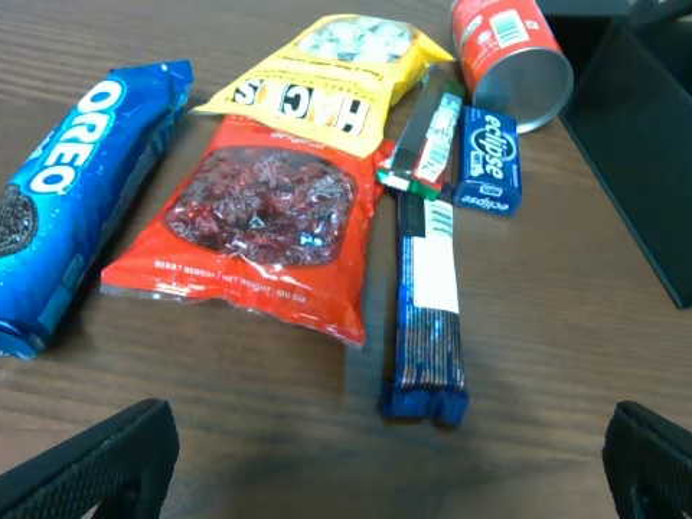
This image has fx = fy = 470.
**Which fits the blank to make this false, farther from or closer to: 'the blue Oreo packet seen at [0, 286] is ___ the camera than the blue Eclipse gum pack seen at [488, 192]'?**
farther from

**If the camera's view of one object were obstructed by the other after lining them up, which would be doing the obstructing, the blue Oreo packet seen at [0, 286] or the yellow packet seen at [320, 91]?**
the blue Oreo packet

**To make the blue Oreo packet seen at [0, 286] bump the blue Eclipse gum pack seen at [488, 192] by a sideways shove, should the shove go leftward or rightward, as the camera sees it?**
rightward

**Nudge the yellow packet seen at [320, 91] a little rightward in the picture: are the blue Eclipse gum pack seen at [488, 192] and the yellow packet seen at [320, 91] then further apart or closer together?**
closer together

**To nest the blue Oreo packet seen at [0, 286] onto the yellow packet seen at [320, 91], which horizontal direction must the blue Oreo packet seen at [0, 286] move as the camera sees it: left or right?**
right

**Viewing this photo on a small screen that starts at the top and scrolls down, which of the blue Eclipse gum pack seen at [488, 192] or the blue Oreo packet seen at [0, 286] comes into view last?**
the blue Oreo packet

